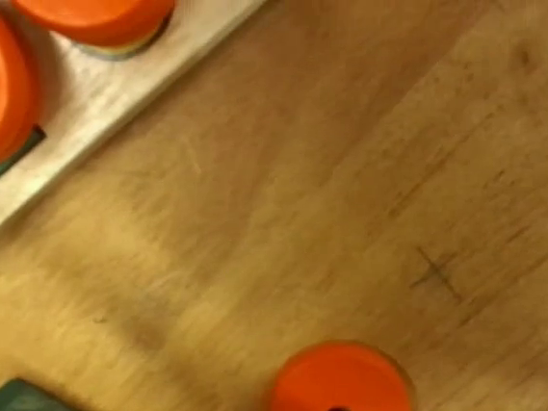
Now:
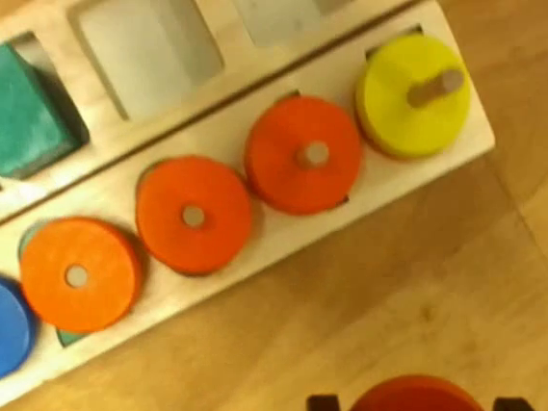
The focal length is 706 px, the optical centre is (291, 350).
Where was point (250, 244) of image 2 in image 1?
out of view
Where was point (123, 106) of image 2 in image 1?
out of view
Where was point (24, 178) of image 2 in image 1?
out of view
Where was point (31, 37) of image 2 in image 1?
out of view
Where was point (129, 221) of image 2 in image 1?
out of view
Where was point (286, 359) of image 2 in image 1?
[305, 177]
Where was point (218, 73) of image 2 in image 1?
out of view
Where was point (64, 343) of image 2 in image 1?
out of view
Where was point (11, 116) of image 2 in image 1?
out of view
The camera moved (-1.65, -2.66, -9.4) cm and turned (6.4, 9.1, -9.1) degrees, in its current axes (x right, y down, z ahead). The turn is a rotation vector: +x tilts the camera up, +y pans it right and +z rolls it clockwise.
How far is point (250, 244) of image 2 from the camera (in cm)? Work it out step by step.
Match in image 1: out of view, so can't triangulate
Depth by eye: about 24.2 cm
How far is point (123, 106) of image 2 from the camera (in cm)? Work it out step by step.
Match in image 1: out of view, so can't triangulate
Depth by eye: about 23.7 cm
